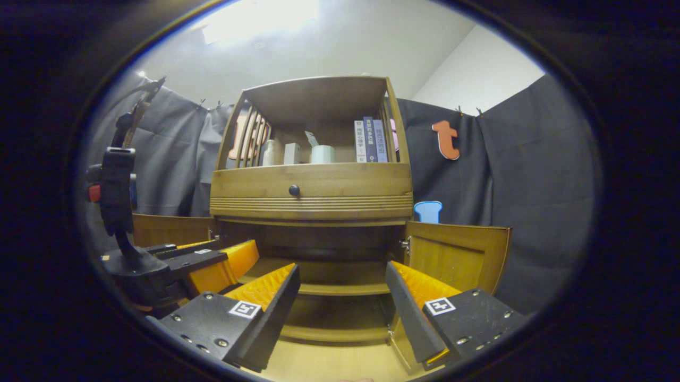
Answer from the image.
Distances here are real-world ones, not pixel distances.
(1) How far from the spot at pixel (425, 104) is the spot at pixel (258, 170)? Roughly is fine. Reply in plain English.
Solution: About 43 inches.
(2) What's the depth of the spot at pixel (368, 163) in this frame? Roughly is fine. Reply in plain English.
Solution: The spot at pixel (368, 163) sits about 15 inches away.
(3) Let me know the depth of the spot at pixel (350, 79). Roughly is fine. Reply in plain English.
Solution: The spot at pixel (350, 79) sits about 20 inches away.
(4) Determine the distance from the spot at pixel (394, 198) to the spot at pixel (350, 79). Roughly is fine. Reply in plain English.
Solution: About 20 inches, straight-line.
(5) What distance is the spot at pixel (439, 192) from the camera at? Roughly is fine. Reply in plain English.
Solution: Estimated at 31 inches.
(6) Give an estimate of the distance between the spot at pixel (439, 192) and the spot at pixel (380, 244). Roughly is fine. Reply in plain English.
Solution: About 17 inches, straight-line.
(7) What's the z-distance of the spot at pixel (425, 104) from the camera? Roughly is fine. Reply in plain English.
Solution: Around 35 inches.
(8) Which lies at the greater depth: the spot at pixel (394, 198) or the spot at pixel (380, 244)? Reply in plain English.
Solution: The spot at pixel (380, 244), by depth.
